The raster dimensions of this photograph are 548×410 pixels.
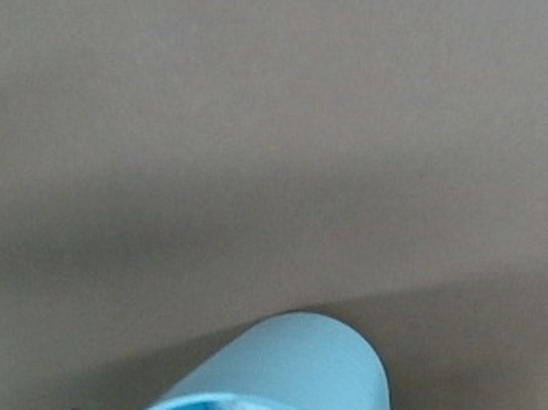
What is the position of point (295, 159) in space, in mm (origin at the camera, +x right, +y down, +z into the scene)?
(7, -14, 234)

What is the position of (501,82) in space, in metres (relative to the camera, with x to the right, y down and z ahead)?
(0.069, -0.037, 0.213)

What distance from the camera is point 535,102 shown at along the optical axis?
0.211m

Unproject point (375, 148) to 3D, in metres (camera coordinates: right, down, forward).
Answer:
(0.032, -0.018, 0.227)

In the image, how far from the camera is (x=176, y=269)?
25.3 centimetres

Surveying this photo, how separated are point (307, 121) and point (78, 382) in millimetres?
124

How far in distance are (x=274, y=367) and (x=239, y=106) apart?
3.54 inches

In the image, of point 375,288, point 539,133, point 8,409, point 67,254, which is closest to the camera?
point 539,133

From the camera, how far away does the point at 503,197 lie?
0.220 metres

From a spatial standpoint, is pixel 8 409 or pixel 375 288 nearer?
pixel 375 288

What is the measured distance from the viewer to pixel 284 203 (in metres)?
0.239

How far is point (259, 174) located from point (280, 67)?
3.5 centimetres

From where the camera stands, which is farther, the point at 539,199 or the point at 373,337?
the point at 373,337

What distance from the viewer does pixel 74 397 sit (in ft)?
0.898

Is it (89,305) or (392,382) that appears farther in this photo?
(89,305)

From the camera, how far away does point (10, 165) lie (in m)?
0.260

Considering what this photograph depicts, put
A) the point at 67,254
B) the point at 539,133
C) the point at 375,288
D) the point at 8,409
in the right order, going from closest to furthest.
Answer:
the point at 539,133 < the point at 375,288 < the point at 67,254 < the point at 8,409

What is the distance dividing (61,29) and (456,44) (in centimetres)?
12.5

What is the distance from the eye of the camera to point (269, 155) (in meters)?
0.236

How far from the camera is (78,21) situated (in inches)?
9.54

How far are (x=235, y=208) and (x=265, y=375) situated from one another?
0.266 feet

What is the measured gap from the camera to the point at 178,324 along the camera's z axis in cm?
25.7
